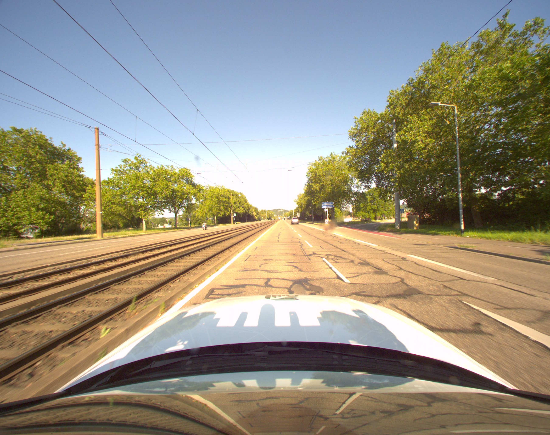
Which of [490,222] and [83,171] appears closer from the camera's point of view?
[490,222]

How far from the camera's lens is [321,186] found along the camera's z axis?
53.8 metres

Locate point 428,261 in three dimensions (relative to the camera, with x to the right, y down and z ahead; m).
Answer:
(5.05, 1.49, 6.93)

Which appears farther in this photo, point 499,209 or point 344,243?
point 499,209

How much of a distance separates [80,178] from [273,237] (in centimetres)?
3385

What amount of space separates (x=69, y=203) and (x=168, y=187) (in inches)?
686

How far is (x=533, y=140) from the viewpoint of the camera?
929 centimetres

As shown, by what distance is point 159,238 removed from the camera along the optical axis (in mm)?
20668

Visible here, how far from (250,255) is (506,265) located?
838cm

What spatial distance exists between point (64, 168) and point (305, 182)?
144ft

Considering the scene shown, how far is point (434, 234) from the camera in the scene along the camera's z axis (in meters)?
15.2

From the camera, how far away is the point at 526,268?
5.88 metres

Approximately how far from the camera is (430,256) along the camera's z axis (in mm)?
7736

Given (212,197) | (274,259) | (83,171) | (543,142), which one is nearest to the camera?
(274,259)

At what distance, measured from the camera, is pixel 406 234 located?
55.2 feet

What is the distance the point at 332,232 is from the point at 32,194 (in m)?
38.3

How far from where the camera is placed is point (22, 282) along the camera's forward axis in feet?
19.7

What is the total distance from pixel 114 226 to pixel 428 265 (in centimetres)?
9439

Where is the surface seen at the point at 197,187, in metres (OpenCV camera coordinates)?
(-18.22, -6.30, 45.95)

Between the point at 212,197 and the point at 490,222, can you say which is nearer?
the point at 490,222

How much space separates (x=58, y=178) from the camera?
28584 millimetres

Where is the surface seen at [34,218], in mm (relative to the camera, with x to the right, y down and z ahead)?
(-32004, 223, 26992)

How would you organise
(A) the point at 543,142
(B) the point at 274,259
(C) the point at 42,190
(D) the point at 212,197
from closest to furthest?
(B) the point at 274,259 < (A) the point at 543,142 < (C) the point at 42,190 < (D) the point at 212,197
